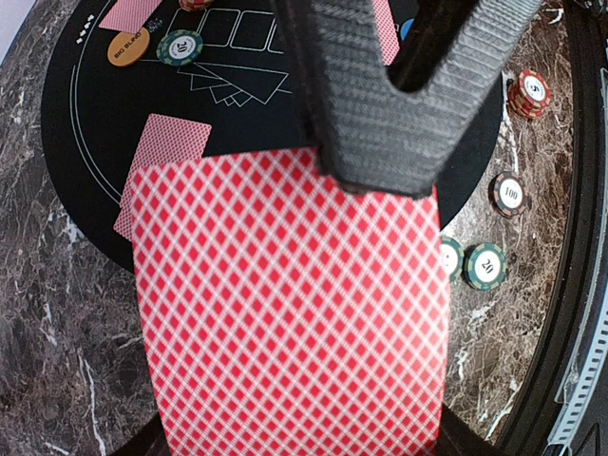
**Question:** Depth reading at the orange disc at x=129, y=47? Reply in plain English.
**Answer:** Judging by eye, the orange disc at x=129, y=47 is 26.1 centimetres from the camera.

**Question:** What distance separates the spot at x=208, y=368 from the camera? Reply in plain English.
**Answer:** The camera sees the spot at x=208, y=368 at a depth of 6.2 centimetres.

**Question:** hey which is further back, the spot at x=326, y=284 or the spot at x=497, y=225
Reply in plain English.
**Answer:** For the spot at x=326, y=284 versus the spot at x=497, y=225, the deeper object is the spot at x=497, y=225.

**Question:** Depth of the spot at x=94, y=211 from the viewer? Reply in plain English.
**Answer:** From the viewpoint of this photo, the spot at x=94, y=211 is 25.7 centimetres away.

**Question:** Check whether the distance from the camera to the spot at x=292, y=312 is below 10 centimetres. True or false?
**Answer:** true

**Question:** Are the camera and the spot at x=256, y=299 separated by more than 4 centimetres? True or false?
**Answer:** true

**Question:** Tell me how far into the scene the spot at x=104, y=375 sits, measured from the camera. Reply in plain English.
**Answer:** The spot at x=104, y=375 appears at a camera distance of 25.2 centimetres.

